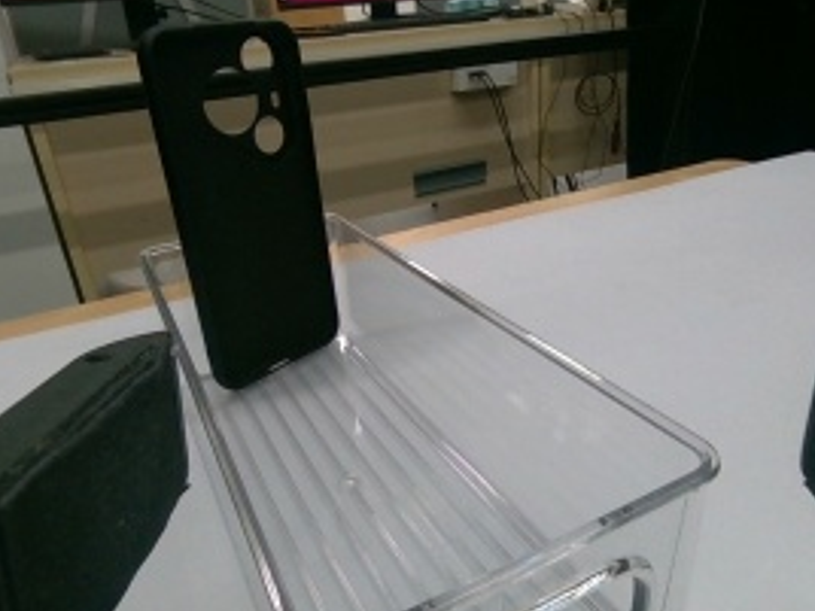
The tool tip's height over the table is 12 cm.
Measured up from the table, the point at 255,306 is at 4 cm.
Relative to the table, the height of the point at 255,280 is 6 cm.
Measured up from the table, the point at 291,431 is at 0 cm.
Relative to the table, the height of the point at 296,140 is 12 cm.
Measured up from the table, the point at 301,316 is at 3 cm.
